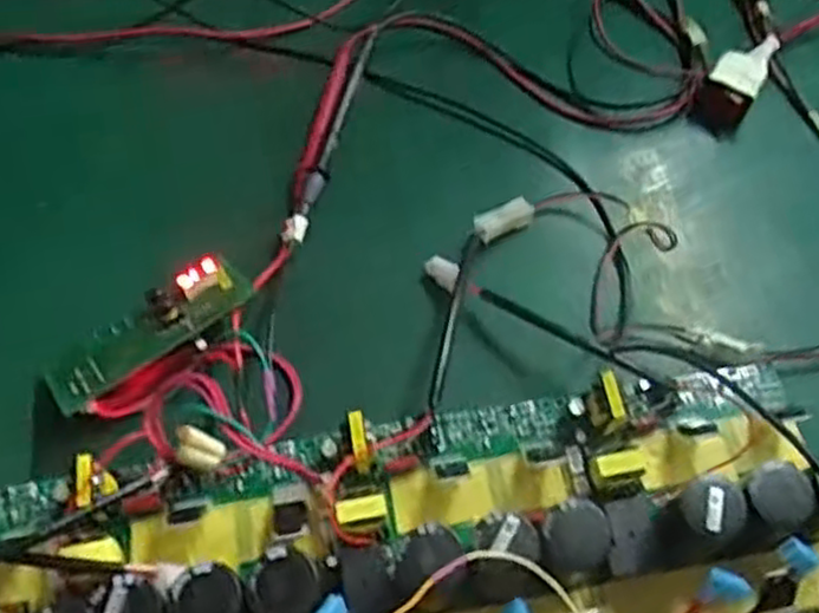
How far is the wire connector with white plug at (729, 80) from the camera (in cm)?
53.8
